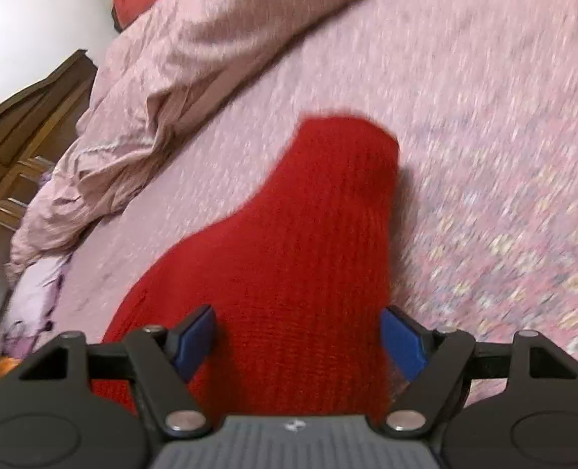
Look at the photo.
How much distance separates the camera from pixel column 493, row 277? Tell me briefly. The depth is 17.5 centimeters.
Less than 30 centimeters between the lens and pixel column 485, row 387? (Y/N) Y
Depth estimate for pixel column 247, row 144, please. Tell me briefly. I'd estimate 49.7 centimeters.
